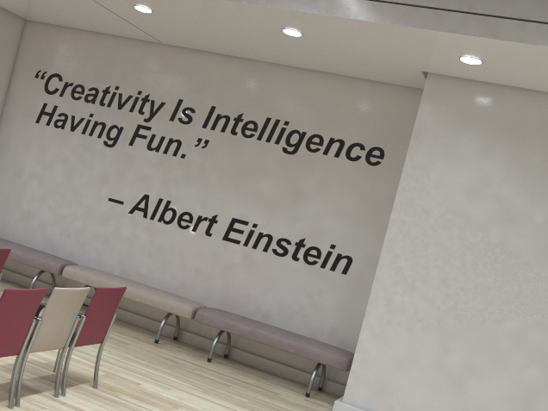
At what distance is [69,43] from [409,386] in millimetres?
6246

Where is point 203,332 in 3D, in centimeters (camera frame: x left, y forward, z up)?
(84, 913, -152)

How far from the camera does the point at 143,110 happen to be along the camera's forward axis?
9666mm

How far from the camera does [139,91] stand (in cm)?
972

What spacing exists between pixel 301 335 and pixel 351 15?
144 inches

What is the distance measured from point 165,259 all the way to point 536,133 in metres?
4.52

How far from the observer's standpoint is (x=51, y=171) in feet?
32.9

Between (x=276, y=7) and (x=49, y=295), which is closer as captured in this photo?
(x=276, y=7)

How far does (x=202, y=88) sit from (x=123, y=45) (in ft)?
4.34

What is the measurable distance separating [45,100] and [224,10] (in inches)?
159

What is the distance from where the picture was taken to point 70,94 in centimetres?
1006

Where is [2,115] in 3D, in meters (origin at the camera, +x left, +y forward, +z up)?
(3.77, 10.39, 1.24)

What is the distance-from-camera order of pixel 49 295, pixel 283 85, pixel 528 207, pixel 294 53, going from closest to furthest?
1. pixel 528 207
2. pixel 294 53
3. pixel 283 85
4. pixel 49 295

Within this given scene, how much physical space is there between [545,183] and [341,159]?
92.1 inches

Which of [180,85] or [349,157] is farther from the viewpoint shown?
[180,85]

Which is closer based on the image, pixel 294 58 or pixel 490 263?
pixel 490 263

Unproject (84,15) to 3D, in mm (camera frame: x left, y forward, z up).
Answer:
(2268, 9007, 2274)

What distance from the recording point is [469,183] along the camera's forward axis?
7.46 m

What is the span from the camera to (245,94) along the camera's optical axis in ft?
30.3

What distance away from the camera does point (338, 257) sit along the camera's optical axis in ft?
28.5

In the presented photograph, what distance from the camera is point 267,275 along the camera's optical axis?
29.3 feet

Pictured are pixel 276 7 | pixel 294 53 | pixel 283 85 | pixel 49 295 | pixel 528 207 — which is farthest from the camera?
pixel 49 295

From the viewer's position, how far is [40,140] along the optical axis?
10147 mm
